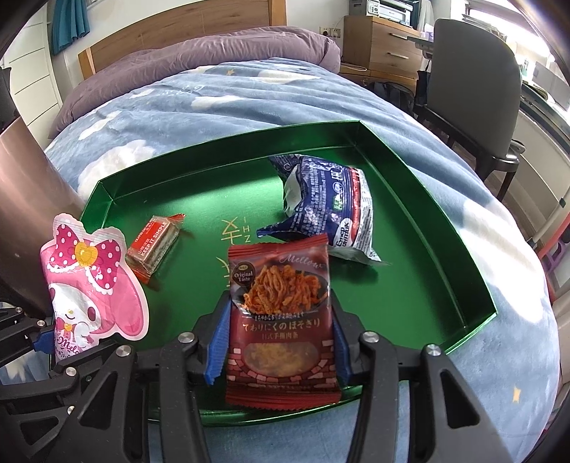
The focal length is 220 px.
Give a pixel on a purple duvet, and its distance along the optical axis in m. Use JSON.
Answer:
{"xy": [199, 56], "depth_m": 0.684}

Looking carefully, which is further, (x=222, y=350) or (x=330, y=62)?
(x=330, y=62)

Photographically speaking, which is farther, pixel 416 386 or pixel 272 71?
pixel 272 71

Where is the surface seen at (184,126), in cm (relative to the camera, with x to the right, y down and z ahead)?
(-14.2, -15.1, 26.6)

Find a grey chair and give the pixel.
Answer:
(474, 92)

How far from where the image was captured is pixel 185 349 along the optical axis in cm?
6.7

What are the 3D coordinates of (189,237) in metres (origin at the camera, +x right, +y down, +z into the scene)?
(-0.074, 0.004, 0.161)

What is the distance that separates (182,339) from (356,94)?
0.467 m

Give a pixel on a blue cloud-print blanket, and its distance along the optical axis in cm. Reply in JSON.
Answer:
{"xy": [249, 99], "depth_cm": 32.1}

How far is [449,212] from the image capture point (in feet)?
0.528

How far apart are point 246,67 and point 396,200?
0.641m

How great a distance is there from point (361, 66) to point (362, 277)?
5.290 ft

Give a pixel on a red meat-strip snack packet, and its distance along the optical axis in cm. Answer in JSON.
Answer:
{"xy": [281, 307], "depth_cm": 9.6}

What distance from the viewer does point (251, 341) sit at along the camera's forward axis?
91 millimetres

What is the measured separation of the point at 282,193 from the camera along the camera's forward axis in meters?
0.186

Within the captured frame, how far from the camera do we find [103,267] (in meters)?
0.100

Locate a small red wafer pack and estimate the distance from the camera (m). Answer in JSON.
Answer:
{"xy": [152, 246], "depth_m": 0.137}

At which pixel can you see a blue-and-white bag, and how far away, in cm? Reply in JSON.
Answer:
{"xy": [327, 210], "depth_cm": 12.2}

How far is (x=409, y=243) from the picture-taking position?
15.0 cm

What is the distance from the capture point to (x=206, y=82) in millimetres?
492

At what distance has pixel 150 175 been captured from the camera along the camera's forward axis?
19.5 cm

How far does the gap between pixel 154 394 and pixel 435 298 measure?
0.194 m

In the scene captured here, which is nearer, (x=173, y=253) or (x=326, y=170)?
(x=326, y=170)
